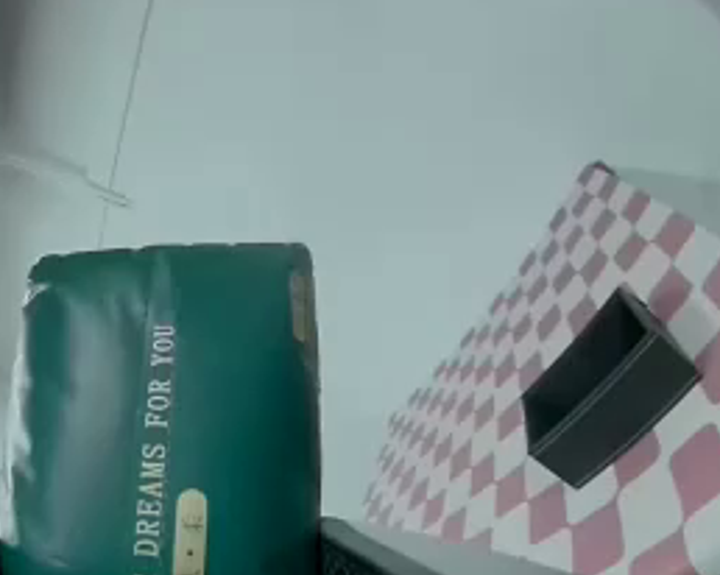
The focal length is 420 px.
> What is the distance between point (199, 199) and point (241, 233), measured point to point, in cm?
about 19.3 cm
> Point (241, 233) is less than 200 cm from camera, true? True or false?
true
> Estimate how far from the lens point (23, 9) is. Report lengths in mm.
about 1163 mm
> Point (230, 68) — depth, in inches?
about 47.1 in
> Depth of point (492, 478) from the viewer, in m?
about 0.737 m
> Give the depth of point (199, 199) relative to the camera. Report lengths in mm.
about 1393 mm
